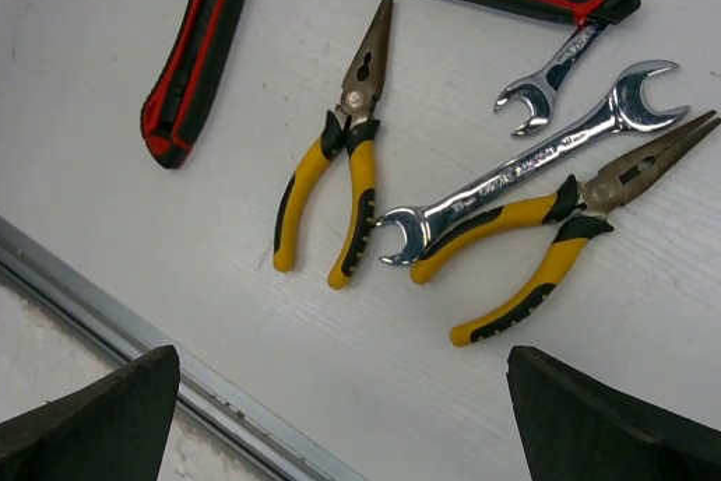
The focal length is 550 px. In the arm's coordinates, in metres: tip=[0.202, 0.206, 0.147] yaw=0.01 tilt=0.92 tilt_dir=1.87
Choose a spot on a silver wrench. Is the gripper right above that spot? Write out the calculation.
Silver wrench: pixel (625, 111)
Where the gripper would land: (447, 323)
Gap right in the image ≈ 0.089 m
Gap up in the image ≈ 0.104 m
Image right, in the arm's axes = (cos(yaw), sin(yaw)) = (cos(0.01), sin(0.01)) = (1.000, 0.010)
Image up, in the arm's axes = (-sin(yaw), cos(yaw)) = (-0.010, 1.000)
Move = gap right × image right + gap up × image up = 0.089 × (1.000, 0.010) + 0.104 × (-0.010, 1.000) = (0.088, 0.105) m
Target = tip + move = (0.202, 0.206) + (0.088, 0.105) = (0.290, 0.311) m
Distance to move = √(0.088² + 0.105²) = 0.137 m
Lined up (within 0.02 m)? 0.137 ≥ 0.02, so no
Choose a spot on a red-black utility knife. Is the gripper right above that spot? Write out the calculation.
Red-black utility knife: pixel (180, 99)
Where the gripper would land: (447, 323)
Gap right in the image ≈ -0.157 m
Gap up in the image ≈ 0.135 m
Image right, in the arm's axes = (cos(yaw), sin(yaw)) = (cos(0.01), sin(0.01)) = (1.000, 0.010)
Image up, in the arm's axes = (-sin(yaw), cos(yaw)) = (-0.010, 1.000)
Move = gap right × image right + gap up × image up = -0.157 × (1.000, 0.010) + 0.135 × (-0.010, 1.000) = (-0.158, 0.133) m
Target = tip + move = (0.202, 0.206) + (-0.158, 0.133) = (0.044, 0.339) m
Distance to move = √((-0.158)² + 0.133²) = 0.207 m
Lined up (within 0.02 m)? 0.207 ≥ 0.02, so no
